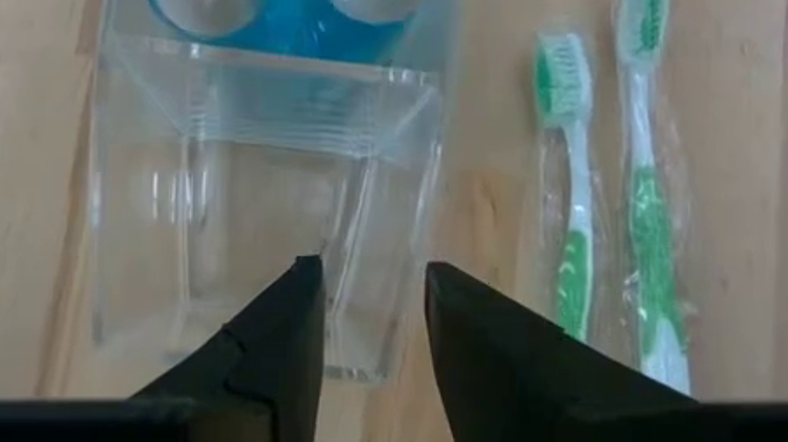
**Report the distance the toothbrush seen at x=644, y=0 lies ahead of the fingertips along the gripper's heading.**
119 mm

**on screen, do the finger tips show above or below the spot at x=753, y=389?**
Above

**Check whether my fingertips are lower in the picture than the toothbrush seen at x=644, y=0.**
Yes

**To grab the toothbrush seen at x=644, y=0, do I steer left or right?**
Right

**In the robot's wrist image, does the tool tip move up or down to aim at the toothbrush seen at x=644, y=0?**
Up

